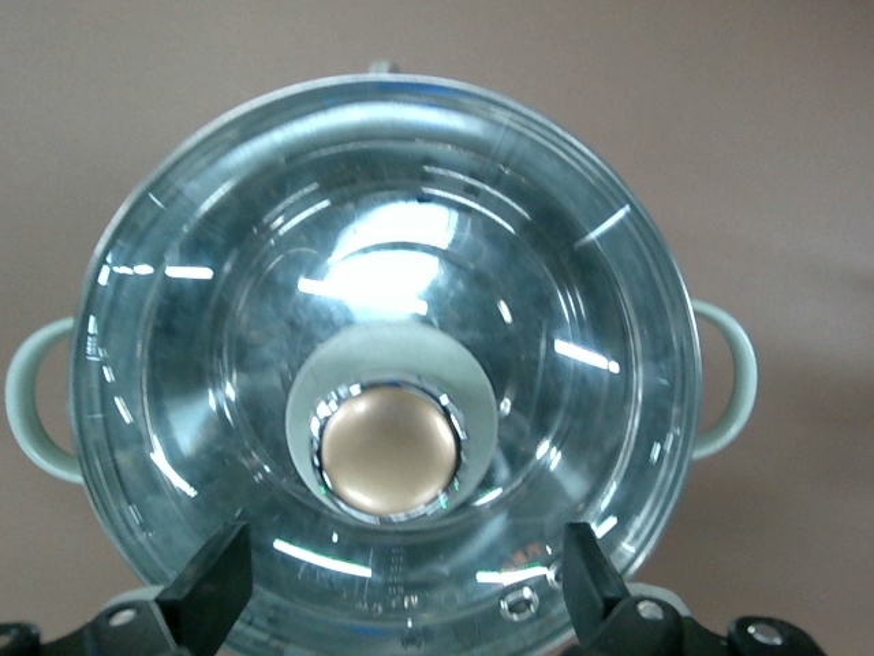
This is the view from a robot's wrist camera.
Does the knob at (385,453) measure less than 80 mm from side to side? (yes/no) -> yes
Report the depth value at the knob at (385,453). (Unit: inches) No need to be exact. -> About 6 in from the camera.
